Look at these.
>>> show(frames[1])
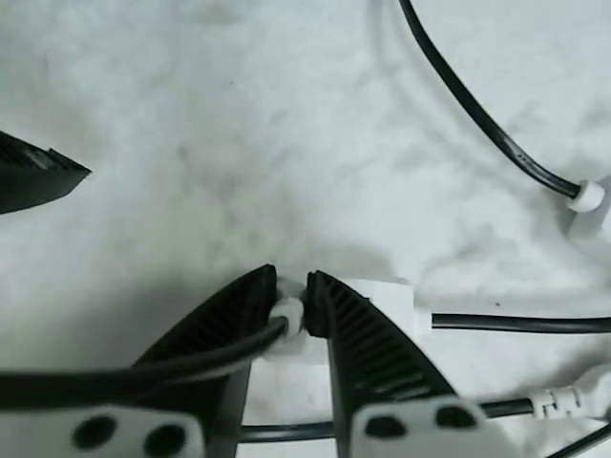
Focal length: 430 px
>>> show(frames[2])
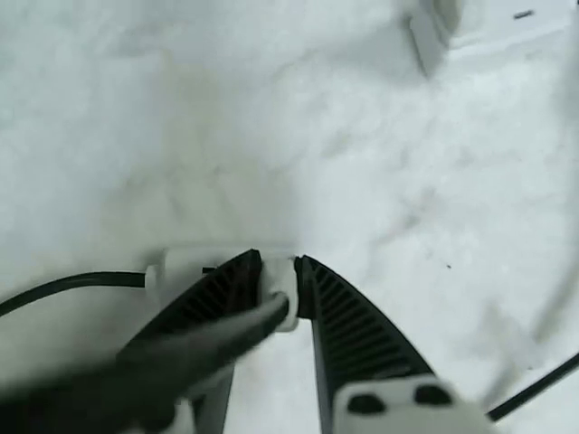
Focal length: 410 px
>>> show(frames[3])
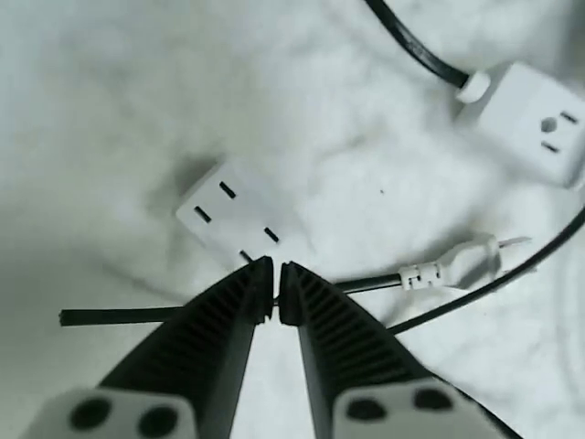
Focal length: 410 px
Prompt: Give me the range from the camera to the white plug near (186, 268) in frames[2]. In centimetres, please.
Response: around 15.1 cm

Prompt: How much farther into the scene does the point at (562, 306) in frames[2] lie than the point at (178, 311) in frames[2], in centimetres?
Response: around 3.5 cm

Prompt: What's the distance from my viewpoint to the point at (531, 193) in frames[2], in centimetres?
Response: around 14.4 cm

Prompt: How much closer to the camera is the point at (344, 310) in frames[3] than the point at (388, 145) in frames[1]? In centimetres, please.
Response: 5.4 cm

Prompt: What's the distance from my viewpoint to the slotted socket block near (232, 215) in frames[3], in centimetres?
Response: around 14.3 cm

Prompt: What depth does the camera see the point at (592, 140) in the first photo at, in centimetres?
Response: around 16.4 cm

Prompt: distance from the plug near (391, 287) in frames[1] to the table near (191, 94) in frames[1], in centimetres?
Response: around 10.2 cm

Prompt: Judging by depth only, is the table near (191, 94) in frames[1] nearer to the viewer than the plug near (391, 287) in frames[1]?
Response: no

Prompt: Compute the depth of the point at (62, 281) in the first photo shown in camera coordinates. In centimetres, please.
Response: around 14.8 cm

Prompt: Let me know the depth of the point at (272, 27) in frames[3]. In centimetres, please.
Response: around 15.8 cm

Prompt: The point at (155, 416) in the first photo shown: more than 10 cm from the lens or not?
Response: no

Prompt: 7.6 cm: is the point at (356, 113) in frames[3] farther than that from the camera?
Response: yes

